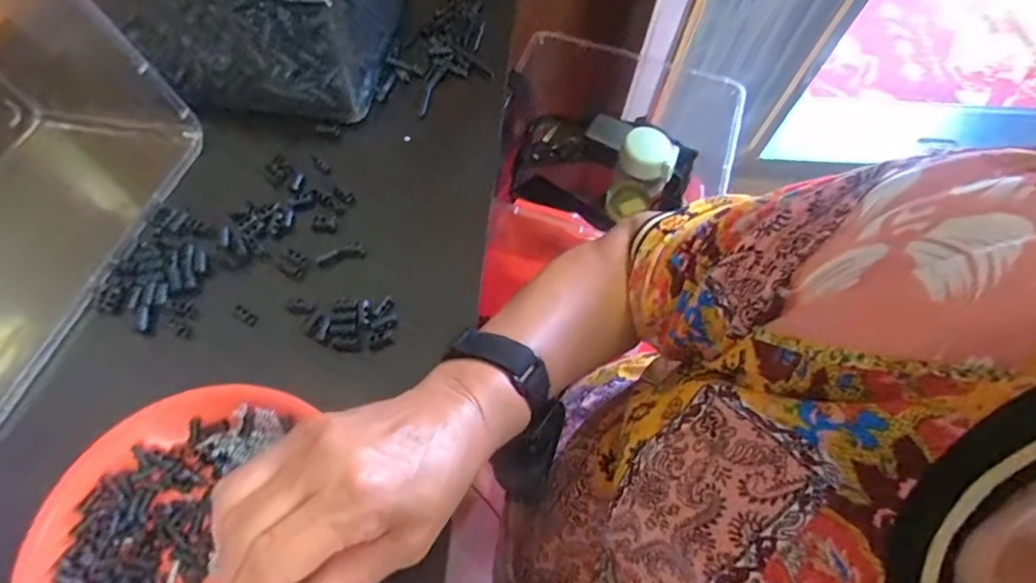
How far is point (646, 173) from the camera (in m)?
0.67
